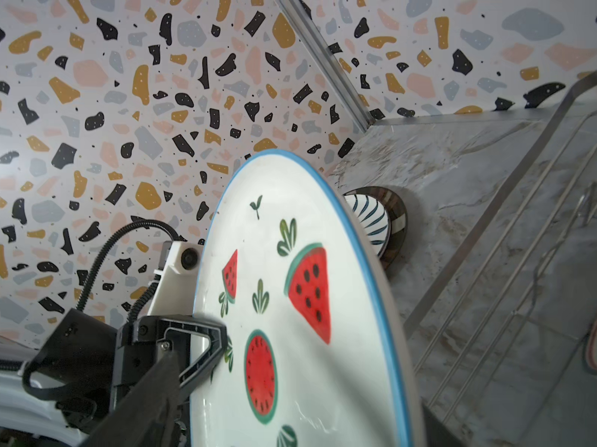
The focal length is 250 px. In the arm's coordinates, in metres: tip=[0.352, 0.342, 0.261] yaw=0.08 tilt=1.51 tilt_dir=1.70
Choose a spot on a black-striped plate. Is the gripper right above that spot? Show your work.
Black-striped plate: at (371, 221)
Going straight down, the gripper lands at: (299, 385)
Gap right in the picture: about 0.048 m
Gap up in the picture: about 0.310 m
Picture right, in the arm's axes = (cos(yaw), sin(yaw)) = (cos(0.08), sin(0.08)) = (0.997, 0.080)
Picture up, in the arm's axes = (-sin(yaw), cos(yaw)) = (-0.080, 0.997)
Move = gap right * picture right + gap up * picture up = 0.048 * (0.997, 0.080) + 0.310 * (-0.080, 0.997) = (0.023, 0.313) m
Goal = tip + move = (0.352, 0.342) + (0.023, 0.313) = (0.375, 0.655) m
Distance to move = sqrt(0.023^2 + 0.313^2) = 0.314 m
Lined up (within 0.02 m)? 0.314 >= 0.02, so no
